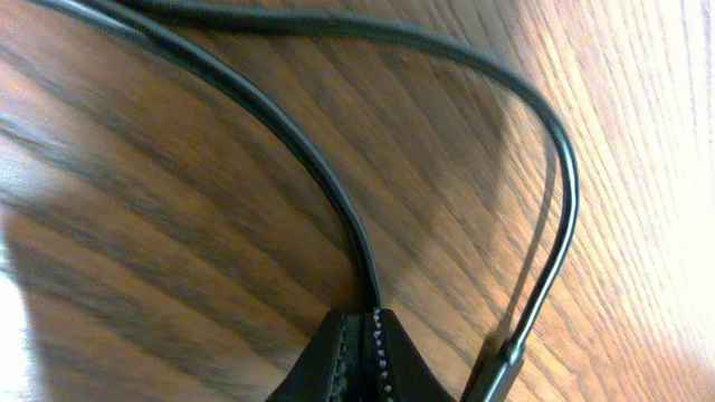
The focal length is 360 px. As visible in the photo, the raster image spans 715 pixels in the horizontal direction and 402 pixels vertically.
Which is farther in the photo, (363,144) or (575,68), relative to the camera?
(575,68)

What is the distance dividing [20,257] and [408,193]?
0.082 meters

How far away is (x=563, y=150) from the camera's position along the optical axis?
0.124 metres

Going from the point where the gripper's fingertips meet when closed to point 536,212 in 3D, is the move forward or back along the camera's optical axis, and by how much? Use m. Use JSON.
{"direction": "forward", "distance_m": 0.035}

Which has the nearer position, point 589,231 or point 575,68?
point 575,68

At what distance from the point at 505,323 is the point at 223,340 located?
0.341 ft

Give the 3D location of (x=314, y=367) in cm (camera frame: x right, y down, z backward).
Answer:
(-0.8, 2.9, -6.3)

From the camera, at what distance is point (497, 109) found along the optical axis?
0.108 metres

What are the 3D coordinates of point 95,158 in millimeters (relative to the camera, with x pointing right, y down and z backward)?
(-47, -8, -64)

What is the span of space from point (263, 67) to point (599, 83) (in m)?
0.119

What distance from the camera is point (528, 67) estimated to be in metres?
0.109

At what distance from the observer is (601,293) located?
0.172 m

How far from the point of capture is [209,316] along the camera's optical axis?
3.22 inches

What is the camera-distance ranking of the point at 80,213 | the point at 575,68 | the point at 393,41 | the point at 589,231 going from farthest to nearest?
the point at 589,231
the point at 575,68
the point at 393,41
the point at 80,213

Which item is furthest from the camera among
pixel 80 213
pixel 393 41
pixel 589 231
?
pixel 589 231

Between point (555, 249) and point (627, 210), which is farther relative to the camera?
point (627, 210)

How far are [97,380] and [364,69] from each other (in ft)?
0.288

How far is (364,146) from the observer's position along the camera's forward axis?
89mm

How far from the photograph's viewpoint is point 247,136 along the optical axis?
7.5 centimetres

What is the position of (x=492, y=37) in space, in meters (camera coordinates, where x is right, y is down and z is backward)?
(0.036, -0.045, -0.099)

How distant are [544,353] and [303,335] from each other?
0.121 metres

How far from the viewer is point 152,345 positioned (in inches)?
3.05

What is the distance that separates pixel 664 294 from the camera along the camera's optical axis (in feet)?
0.691

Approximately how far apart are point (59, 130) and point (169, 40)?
0.078ft

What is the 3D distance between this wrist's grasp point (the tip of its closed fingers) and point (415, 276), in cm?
2.5

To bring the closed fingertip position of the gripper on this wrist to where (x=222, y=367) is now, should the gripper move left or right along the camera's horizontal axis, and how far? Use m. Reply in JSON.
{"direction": "left", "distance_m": 0.032}

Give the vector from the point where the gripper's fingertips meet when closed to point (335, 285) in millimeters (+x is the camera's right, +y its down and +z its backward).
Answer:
(-5, -12, -1)
